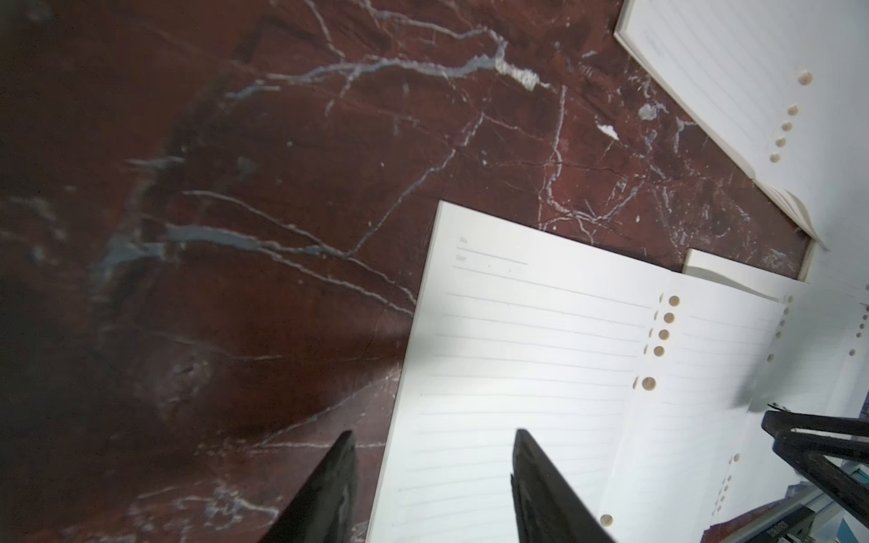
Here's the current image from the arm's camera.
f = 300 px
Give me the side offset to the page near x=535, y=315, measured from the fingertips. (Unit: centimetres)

Right by 5 centimetres

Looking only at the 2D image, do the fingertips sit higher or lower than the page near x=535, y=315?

Lower

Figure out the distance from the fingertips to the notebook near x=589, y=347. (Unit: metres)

Roughly 0.10 metres

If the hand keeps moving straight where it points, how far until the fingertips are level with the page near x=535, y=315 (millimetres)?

Roughly 54 millimetres

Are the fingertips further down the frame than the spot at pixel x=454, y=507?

No

